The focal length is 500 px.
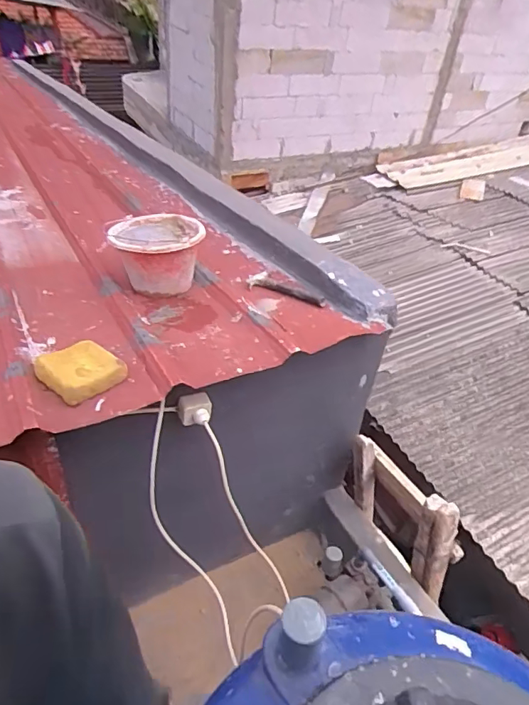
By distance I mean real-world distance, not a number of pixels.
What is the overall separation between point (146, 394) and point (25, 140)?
7.154 ft

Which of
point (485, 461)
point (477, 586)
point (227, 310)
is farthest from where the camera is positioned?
point (485, 461)

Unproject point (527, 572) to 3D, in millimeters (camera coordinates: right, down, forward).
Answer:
(1193, 996, 2266)

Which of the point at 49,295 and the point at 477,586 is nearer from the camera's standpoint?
the point at 49,295

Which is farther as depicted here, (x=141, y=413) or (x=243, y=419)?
(x=243, y=419)

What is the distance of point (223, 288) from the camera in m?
1.326

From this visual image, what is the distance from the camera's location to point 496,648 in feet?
2.294

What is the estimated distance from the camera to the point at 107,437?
1.030 metres

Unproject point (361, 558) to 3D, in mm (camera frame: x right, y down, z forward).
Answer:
(260, 554, 1343)

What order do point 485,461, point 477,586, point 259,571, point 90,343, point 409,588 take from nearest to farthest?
point 90,343 < point 409,588 < point 259,571 < point 477,586 < point 485,461

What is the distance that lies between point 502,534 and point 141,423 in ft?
6.837

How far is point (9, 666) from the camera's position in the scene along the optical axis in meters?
0.234

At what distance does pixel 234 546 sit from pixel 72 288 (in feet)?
2.828

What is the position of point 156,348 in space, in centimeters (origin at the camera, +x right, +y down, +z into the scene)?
(-22.8, -0.8, 105.7)

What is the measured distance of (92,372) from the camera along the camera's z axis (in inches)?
38.02

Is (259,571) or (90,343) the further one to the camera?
(259,571)

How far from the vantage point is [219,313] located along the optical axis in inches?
48.81

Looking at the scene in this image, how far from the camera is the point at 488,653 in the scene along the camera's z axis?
2.274ft

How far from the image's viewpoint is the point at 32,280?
1.323m

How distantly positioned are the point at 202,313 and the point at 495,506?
6.583 ft

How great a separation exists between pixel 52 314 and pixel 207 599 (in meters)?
0.927

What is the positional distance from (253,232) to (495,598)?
1.911m

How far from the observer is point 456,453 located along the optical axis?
267.7 cm
